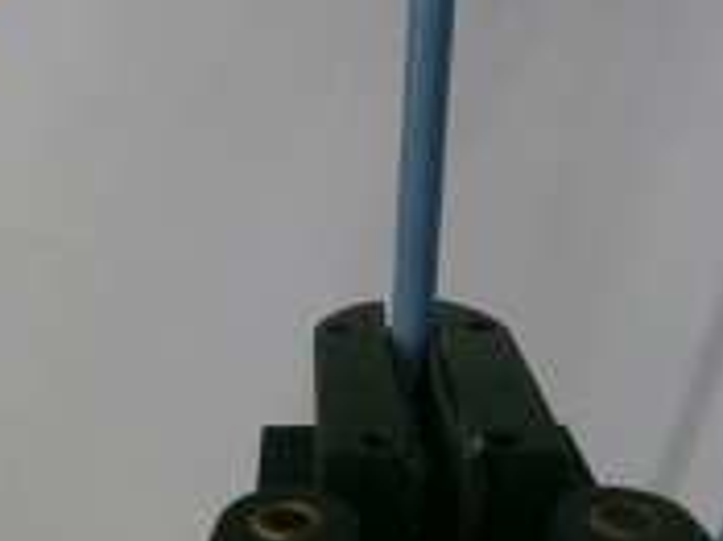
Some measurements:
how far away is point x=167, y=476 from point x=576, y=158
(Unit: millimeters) About 141 millimetres apart.
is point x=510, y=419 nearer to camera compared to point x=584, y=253 yes
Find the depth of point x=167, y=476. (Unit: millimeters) About 252 millimetres from the camera.
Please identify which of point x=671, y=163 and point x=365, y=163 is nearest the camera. Looks like point x=671, y=163.
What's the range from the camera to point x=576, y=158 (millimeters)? About 222 millimetres from the camera.
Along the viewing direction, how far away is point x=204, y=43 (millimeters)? The depth is 319 millimetres.
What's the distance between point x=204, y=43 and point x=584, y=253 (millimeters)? I'd say 169 millimetres.
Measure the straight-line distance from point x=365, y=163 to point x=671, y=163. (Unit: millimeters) Somewhere around 85 millimetres.
